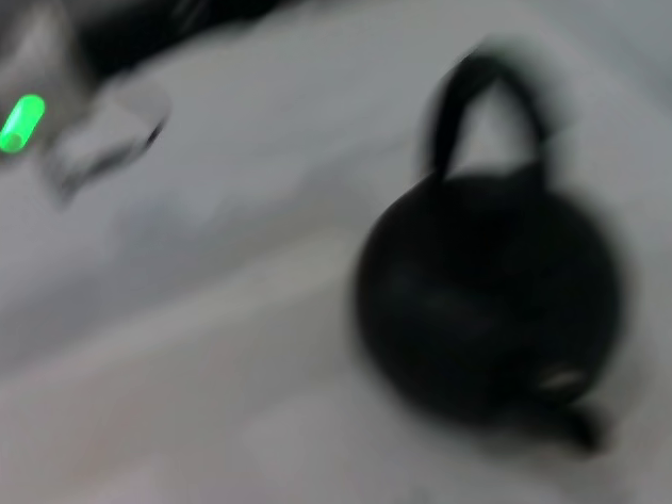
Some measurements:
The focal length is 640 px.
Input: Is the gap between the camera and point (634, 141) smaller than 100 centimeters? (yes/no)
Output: Yes
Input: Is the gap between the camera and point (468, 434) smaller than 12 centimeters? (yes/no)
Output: No
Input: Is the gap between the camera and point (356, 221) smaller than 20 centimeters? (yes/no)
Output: No
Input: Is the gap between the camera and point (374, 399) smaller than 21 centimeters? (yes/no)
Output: No
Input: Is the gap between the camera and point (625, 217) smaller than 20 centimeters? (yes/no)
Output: No
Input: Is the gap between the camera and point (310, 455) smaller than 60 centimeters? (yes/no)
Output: Yes
